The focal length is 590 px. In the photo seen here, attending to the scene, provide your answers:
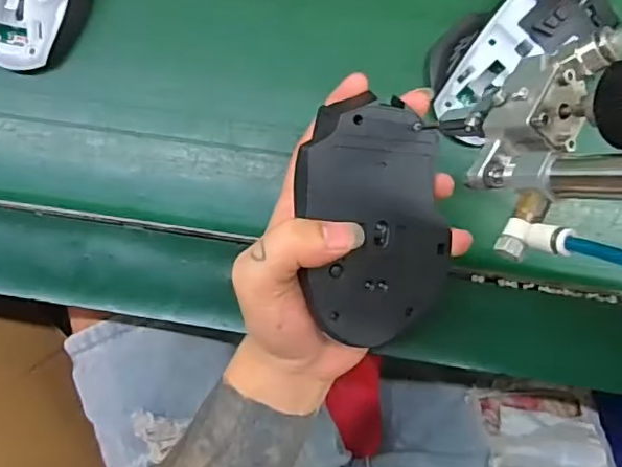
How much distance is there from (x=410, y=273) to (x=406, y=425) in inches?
11.64

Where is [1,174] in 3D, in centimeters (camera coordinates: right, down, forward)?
(-19.9, -3.8, 36.6)

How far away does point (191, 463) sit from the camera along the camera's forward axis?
31.7cm

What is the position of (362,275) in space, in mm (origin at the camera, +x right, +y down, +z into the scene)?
(23, 20, 279)

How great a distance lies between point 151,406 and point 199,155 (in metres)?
0.183

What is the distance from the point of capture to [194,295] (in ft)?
1.117

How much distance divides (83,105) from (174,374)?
192 mm

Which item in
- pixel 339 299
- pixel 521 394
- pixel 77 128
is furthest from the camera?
pixel 521 394

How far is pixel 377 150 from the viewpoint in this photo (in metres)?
0.273

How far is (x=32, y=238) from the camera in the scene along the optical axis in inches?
13.41

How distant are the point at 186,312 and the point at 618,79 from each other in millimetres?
250

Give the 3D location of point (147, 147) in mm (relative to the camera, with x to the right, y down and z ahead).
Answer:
(-100, -53, 353)

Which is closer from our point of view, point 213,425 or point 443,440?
point 213,425

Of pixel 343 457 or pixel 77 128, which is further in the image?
pixel 343 457

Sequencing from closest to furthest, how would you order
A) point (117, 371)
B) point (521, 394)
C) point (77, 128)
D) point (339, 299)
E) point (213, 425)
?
1. point (339, 299)
2. point (213, 425)
3. point (77, 128)
4. point (117, 371)
5. point (521, 394)

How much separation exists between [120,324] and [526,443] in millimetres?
319

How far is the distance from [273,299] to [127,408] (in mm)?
212

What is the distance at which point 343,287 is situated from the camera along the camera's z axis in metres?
0.275

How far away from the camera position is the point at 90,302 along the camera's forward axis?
340mm

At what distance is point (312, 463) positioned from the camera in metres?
0.465

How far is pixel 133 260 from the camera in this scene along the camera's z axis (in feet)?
1.112

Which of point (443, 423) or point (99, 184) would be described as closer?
point (99, 184)

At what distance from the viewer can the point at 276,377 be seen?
0.301 metres
